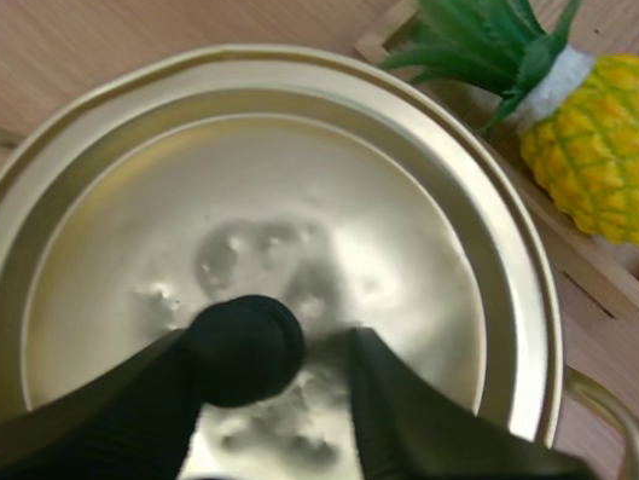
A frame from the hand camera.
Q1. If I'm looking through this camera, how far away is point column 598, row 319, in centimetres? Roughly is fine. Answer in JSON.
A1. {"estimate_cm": 20}

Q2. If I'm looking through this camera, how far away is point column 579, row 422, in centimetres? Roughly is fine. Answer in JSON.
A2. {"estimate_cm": 20}

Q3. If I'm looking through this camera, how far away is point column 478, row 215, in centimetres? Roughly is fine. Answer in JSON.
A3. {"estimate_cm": 13}

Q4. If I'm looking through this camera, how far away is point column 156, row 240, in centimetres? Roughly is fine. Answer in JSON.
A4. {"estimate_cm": 13}

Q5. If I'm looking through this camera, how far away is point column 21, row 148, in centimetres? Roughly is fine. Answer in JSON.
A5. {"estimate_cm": 13}

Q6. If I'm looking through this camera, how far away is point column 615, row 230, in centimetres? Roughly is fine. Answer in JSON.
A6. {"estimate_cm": 16}

